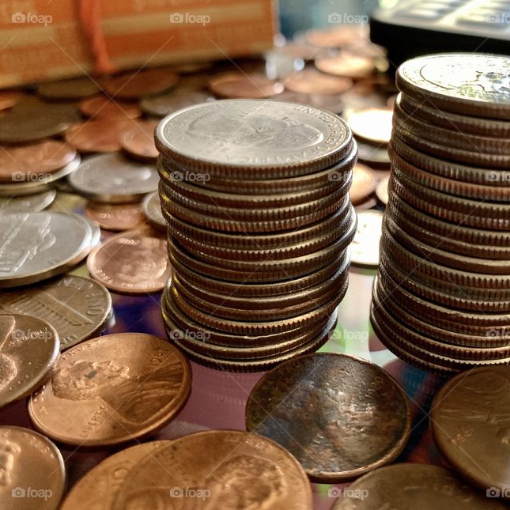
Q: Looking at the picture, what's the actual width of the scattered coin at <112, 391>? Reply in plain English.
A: It measures about 2.0 cm.
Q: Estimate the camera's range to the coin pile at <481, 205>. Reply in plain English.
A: It's about 9.8 cm away.
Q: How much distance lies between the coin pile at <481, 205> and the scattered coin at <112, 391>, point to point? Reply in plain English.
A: About 4.8 cm apart.
